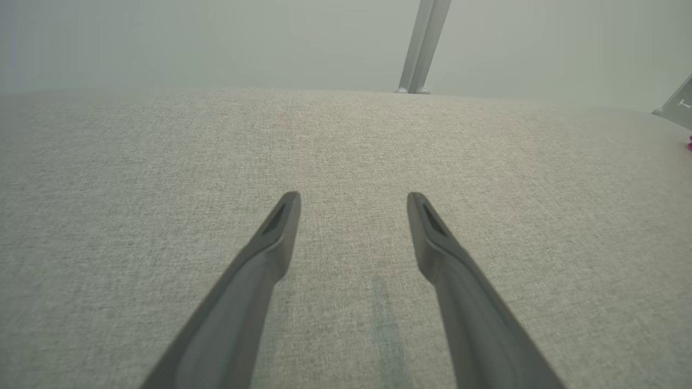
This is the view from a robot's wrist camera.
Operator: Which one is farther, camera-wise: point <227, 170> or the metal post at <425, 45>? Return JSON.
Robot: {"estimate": "metal post at <425, 45>"}
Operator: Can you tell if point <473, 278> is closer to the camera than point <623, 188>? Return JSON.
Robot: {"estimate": true}
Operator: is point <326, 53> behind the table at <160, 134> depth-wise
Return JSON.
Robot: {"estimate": true}
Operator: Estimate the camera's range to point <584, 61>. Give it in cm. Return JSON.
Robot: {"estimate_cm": 63.5}
